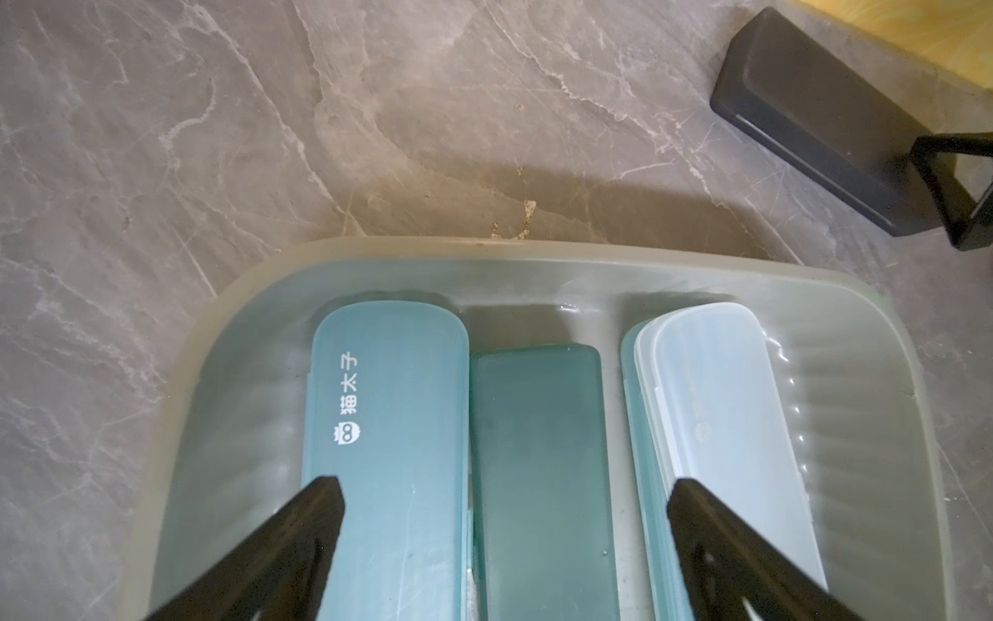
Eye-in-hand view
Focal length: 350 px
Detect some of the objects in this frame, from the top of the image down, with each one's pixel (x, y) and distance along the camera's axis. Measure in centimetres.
1. light blue case: [387, 414]; 16.2 cm
2. gray plastic bin: [225, 449]; 13.7 cm
3. dark green case: [543, 527]; 17.2 cm
4. light blue case: [670, 596]; 19.1 cm

